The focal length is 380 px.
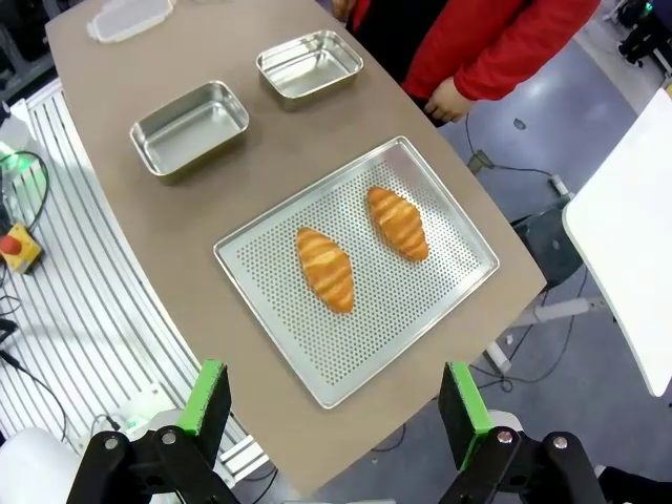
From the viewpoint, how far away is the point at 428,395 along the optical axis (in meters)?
0.586

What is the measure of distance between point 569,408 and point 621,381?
470 mm

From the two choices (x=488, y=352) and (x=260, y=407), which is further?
(x=488, y=352)

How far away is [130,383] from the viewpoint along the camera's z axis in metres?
0.624

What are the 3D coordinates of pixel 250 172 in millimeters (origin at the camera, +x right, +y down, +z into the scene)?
(-147, -146, 621)

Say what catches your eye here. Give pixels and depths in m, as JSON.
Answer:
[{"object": "tray", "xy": [420, 299], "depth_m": 0.621}, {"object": "bread", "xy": [324, 269], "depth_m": 0.554}]

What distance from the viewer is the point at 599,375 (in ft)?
5.404

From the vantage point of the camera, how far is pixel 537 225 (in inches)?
50.46

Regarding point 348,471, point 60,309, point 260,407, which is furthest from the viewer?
point 348,471

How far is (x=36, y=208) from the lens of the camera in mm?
652

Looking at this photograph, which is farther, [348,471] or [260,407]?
[348,471]

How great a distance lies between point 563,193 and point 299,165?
1790 mm

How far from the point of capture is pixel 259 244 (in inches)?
23.34

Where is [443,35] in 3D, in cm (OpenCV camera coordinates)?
(22.6, -47.6, 68.8)

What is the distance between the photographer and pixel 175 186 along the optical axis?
1.937 feet

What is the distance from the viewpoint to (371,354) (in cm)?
58.3

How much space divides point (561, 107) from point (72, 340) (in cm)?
277.7

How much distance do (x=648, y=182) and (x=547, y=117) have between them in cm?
141.7
